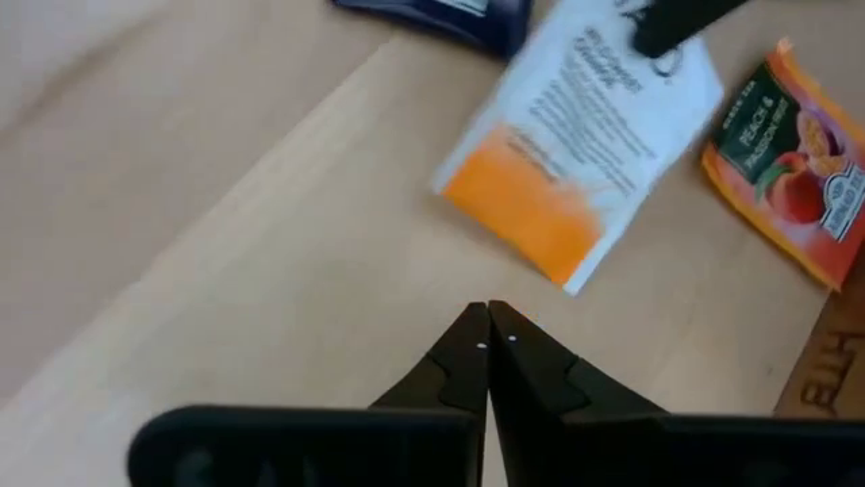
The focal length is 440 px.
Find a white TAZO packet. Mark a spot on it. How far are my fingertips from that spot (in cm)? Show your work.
Where the fingertips would meet: at (477, 324), depth: about 11.0 cm
White TAZO packet: at (596, 112), depth: about 12.1 cm
Ahead = object depth - fingertip depth = 12.1 - 11.0 = 1.1 cm
Right of the fingertips: about 3.4 cm
Down from the fingertips: about -5.6 cm
Total distance = sqrt(ahead^2 + right^2 + down^2) = sqrt(1.1^2 + 3.4^2 + (-5.6)^2) = 6.6 cm
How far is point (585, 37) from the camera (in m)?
0.11
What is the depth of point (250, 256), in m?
0.12
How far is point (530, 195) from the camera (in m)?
0.12
